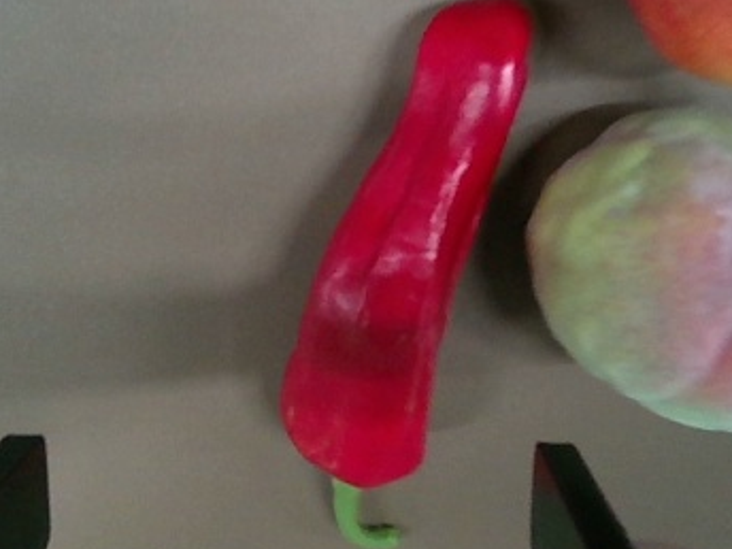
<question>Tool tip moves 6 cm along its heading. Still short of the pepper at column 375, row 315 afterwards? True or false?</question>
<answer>false</answer>
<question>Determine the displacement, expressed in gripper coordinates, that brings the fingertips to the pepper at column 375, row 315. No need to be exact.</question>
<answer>In the end effector's own frame, reaching the pepper at column 375, row 315 takes a move of 2 cm right, 3 cm up and 3 cm forward.</answer>
